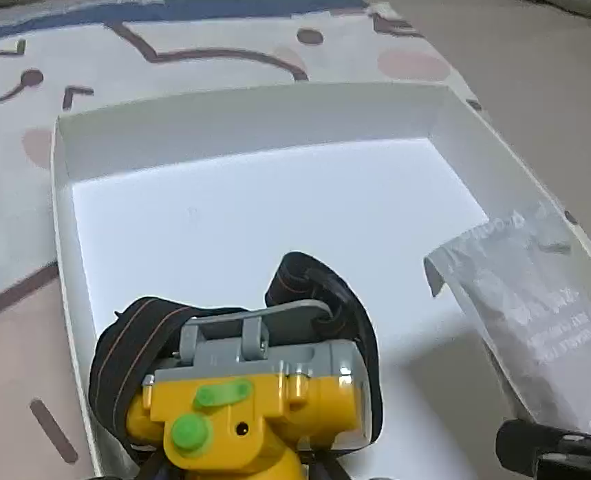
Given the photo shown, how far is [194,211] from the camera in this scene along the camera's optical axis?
0.297 m

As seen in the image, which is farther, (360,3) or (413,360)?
(360,3)

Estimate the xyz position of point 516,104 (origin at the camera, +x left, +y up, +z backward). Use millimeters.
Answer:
(-230, 149, -493)

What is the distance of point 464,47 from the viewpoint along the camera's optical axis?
55.7 cm

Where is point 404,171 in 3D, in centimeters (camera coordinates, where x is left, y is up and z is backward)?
(-7.7, 5.0, -35.7)

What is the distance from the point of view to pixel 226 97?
12.03 inches

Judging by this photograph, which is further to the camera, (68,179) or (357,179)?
(357,179)

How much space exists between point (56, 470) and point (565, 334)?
0.215 m

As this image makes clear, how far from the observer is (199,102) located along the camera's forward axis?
29.9 centimetres

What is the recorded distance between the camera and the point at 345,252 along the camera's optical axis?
296 millimetres

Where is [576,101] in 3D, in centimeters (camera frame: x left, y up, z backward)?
(-34.0, 18.3, -54.6)

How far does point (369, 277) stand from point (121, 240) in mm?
139

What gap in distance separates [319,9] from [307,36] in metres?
0.071

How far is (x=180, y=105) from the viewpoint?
0.296 meters

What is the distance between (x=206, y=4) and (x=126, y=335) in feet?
1.416

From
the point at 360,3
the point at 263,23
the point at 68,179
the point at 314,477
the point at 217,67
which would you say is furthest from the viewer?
the point at 360,3

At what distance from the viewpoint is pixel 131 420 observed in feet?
0.430

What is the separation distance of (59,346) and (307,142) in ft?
0.688

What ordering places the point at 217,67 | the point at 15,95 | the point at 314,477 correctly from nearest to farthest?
the point at 314,477
the point at 15,95
the point at 217,67

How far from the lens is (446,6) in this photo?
2.105ft

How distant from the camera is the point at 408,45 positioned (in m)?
0.457

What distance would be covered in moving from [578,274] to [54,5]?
543 millimetres
